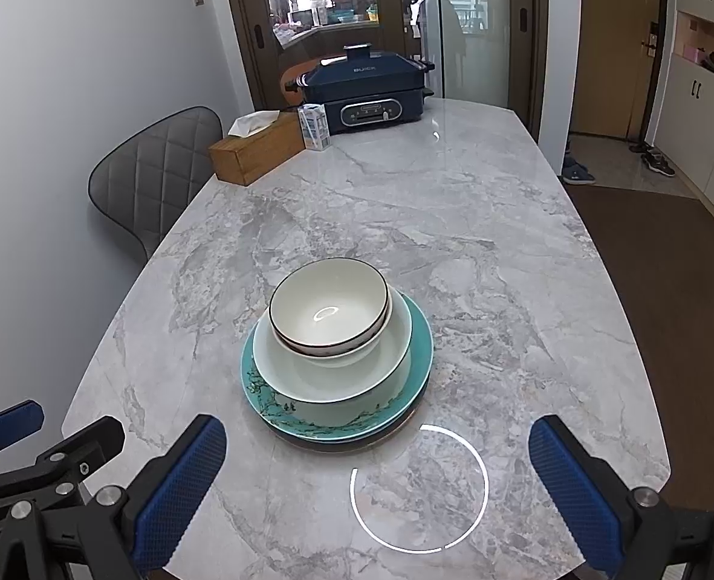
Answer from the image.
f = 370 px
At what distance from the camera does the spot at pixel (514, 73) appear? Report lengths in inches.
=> It's 64.8 inches away.
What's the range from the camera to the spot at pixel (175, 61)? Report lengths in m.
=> Depth: 1.175 meters.
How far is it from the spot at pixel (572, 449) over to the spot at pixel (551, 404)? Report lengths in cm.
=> My estimate is 30.0 centimeters.
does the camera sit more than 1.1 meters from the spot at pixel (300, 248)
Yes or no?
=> no
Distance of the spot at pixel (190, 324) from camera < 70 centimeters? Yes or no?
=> yes
